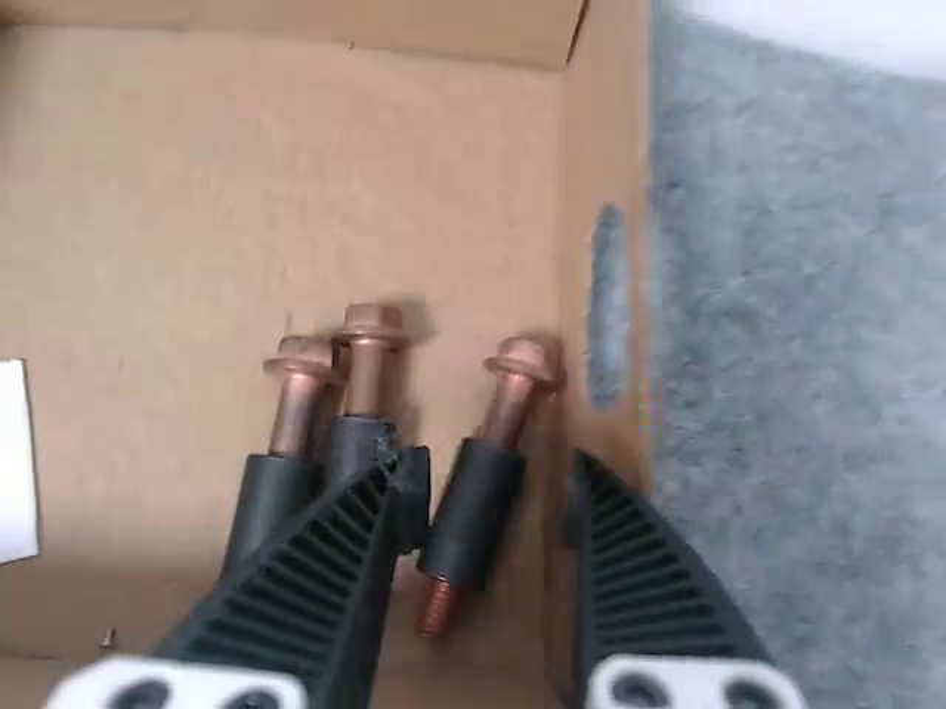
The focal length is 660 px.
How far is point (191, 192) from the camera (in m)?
0.18
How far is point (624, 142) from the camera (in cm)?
14.4
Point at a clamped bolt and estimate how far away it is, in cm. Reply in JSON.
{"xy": [488, 476], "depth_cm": 16.1}
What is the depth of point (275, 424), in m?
0.17
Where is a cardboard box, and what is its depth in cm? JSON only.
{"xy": [215, 185], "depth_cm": 18.6}
